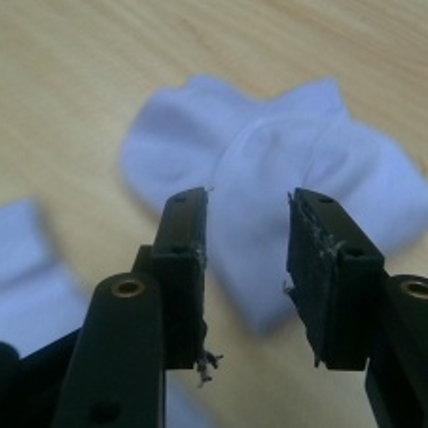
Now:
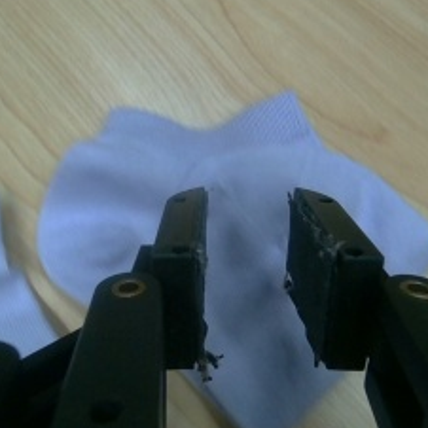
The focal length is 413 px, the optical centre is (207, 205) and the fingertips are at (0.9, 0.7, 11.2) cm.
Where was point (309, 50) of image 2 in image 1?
[273, 60]
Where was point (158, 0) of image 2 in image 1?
[142, 37]
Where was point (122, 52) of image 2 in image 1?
[118, 80]
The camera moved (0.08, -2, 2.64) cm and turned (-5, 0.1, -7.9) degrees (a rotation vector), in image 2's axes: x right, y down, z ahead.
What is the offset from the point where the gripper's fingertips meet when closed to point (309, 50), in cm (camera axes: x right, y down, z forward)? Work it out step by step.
In image 1: (273, 60)
Lens distortion: small
Without the rotation = (273, 60) rotated by (5, -0.1, 7.9) degrees = (297, 29)
Disparity in y = 29 - 50 = -21 px
Pixels from centre = 29 - 205 = -176 px
Depth = (focal length * move down - pixels from centre * move ahead) / disparity = (413 * (-2) - (-176) * 2.64) / (-21) = (-826 - (-464.64)) / (-21) = -361.36 / (-21) = 17.2 cm
Right of the camera = (x - centre x) * depth / focal length = (309 - 207) * 17.2 / 413 = 4.2 cm
Down from the camera = (y - centre y) * depth / focal length = (50 - 205) * 17.2 / 413 = -6.5 cm
From the fingertips = (right, down, depth) - fingertips = (4.2, -6.5, 17.2) - (0.9, 0.7, 11.2) = (3.3, -7.2, 6.0) cm
Between the fingers? no
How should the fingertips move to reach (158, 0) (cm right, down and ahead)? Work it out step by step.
In image 1: (142, 37)
Lens distortion: small
Without the rotation = (142, 37) rotated by (5, -0.1, 7.9) degrees = (166, -14)
Disparity in y = -14 - 0 = -14 px
Pixels from centre = -14 - 205 = -219 px
Depth = (focal length * move down - pixels from centre * move ahead) / disparity = (413 * (-2) - (-219) * 2.64) / (-14) = (-826 - (-578.16)) / (-14) = -247.84 / (-14) = 17.7 cm
Right of the camera = (x - centre x) * depth / focal length = (158 - 207) * 17.7 / 413 = -2.1 cm
Down from the camera = (y - centre y) * depth / focal length = (0 - 205) * 17.7 / 413 = -8.8 cm
From the fingertips = (right, down, depth) - fingertips = (-2.1, -8.8, 17.7) - (0.9, 0.7, 11.2) = (-3.0, -9.5, 6.5) cm
Between the fingers? no
